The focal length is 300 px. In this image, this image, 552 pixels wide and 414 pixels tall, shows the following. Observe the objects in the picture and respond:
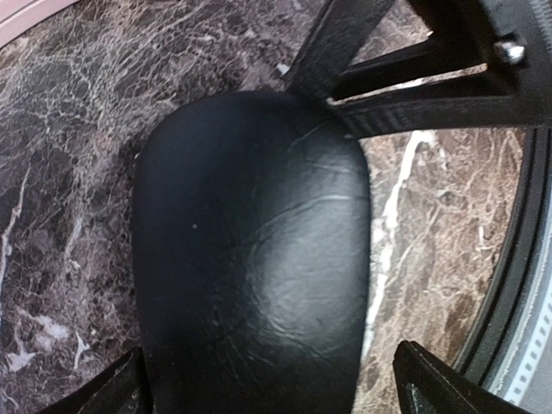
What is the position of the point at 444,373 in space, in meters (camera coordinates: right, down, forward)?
(0.049, 0.046, 0.063)

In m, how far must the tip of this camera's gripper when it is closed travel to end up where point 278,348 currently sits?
0.033

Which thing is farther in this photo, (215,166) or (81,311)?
(81,311)

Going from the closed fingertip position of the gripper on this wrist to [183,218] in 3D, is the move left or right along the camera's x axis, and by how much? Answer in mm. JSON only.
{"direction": "left", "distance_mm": 22}

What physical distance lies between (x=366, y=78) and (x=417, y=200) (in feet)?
0.262

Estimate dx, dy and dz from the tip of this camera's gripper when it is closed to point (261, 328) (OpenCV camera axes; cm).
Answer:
(-0.4, -2.6, -2.7)

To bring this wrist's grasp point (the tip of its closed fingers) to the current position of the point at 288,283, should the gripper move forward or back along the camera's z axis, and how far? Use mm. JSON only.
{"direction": "back", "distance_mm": 27}

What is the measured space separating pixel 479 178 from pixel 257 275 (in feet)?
0.537

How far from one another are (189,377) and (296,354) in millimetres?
30

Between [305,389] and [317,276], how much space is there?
0.106 ft

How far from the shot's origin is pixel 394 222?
0.134 metres

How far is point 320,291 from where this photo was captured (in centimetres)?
6.6

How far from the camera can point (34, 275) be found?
9.5 centimetres

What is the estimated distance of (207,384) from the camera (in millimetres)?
68

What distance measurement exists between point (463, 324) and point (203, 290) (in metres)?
0.158

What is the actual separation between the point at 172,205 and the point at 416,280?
0.124 meters

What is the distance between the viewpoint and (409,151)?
140 millimetres

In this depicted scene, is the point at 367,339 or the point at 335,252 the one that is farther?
the point at 367,339

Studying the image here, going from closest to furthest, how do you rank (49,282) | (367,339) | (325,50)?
(325,50)
(49,282)
(367,339)

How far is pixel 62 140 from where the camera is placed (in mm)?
103

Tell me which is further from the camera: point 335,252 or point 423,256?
point 423,256

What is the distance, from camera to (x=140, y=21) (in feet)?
0.378

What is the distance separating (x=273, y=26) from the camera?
0.130 m

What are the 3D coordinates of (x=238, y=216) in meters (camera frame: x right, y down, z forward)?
(-0.007, 0.002, 0.065)

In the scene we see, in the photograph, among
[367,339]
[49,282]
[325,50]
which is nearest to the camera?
[325,50]

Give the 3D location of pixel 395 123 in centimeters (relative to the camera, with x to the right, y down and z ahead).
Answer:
(3.4, -2.3, 7.3)

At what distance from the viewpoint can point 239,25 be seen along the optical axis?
0.414 feet
